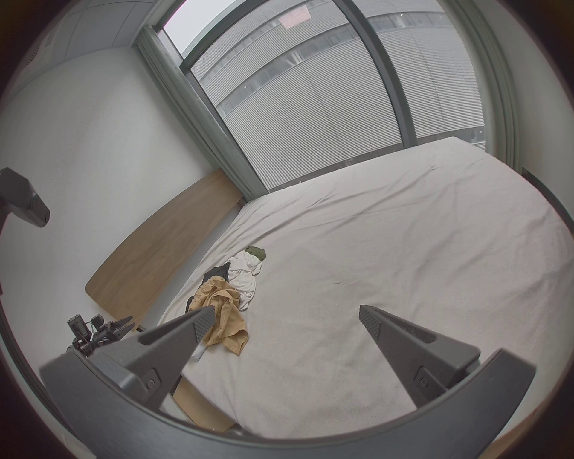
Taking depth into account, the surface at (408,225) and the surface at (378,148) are 953 mm apart.
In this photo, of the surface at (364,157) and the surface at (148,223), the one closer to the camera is the surface at (148,223).
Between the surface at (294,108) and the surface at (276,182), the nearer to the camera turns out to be the surface at (294,108).
